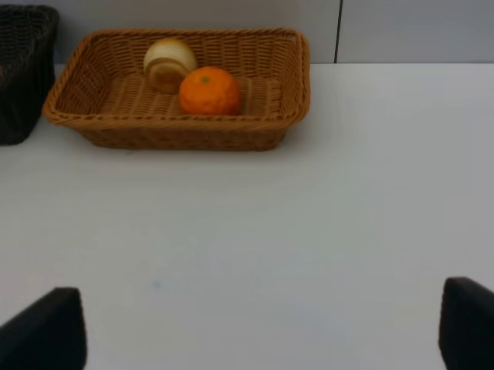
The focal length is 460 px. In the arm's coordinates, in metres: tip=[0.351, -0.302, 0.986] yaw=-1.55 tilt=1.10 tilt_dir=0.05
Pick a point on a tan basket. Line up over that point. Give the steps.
Tan basket: at (178, 138)
Where the gripper would land: below the image
Gap right in the image ≈ -0.093 m
Gap up in the image ≈ 0.328 m
Image right, in the arm's axes = (cos(yaw), sin(yaw)) = (cos(-1.55), sin(-1.55)) = (0.021, -1.000)
Image up, in the arm's axes = (-sin(yaw), cos(yaw)) = (1.000, 0.021)
Move = gap right · image right + gap up · image up = -0.093 · (0.021, -1.000) + 0.328 · (1.000, 0.021) = (0.326, 0.100) m
New position = tip + move = (0.351, -0.302) + (0.326, 0.100) = (0.677, -0.202) m
Length of the move = √(0.326² + 0.100²) = 0.341 m
Already lined up (within 0.02 m)? 0.341 ≥ 0.02, so no
